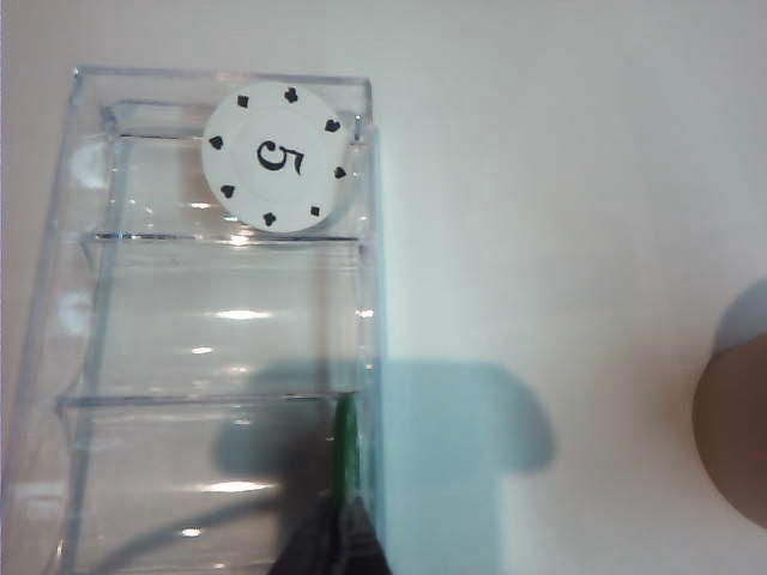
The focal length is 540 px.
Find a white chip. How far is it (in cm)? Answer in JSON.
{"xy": [276, 143], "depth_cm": 14.4}
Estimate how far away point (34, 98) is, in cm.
16.4
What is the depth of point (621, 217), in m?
0.17
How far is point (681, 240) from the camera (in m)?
0.17
